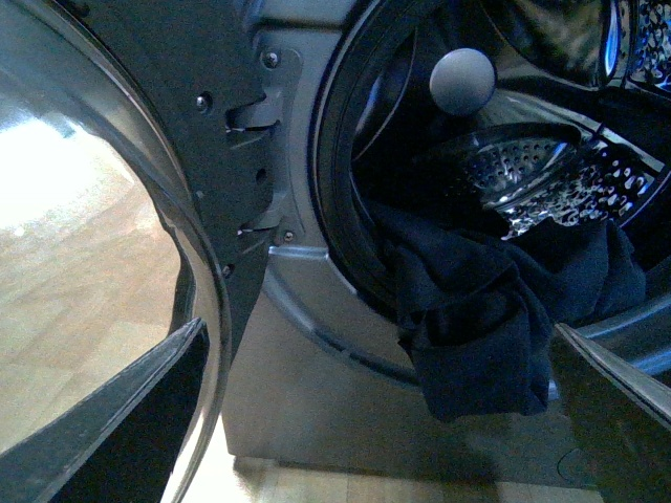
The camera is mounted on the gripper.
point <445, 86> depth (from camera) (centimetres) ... 70.1
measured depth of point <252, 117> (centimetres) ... 29.0
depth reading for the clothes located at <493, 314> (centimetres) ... 36.5
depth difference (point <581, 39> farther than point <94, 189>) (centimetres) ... 47.7
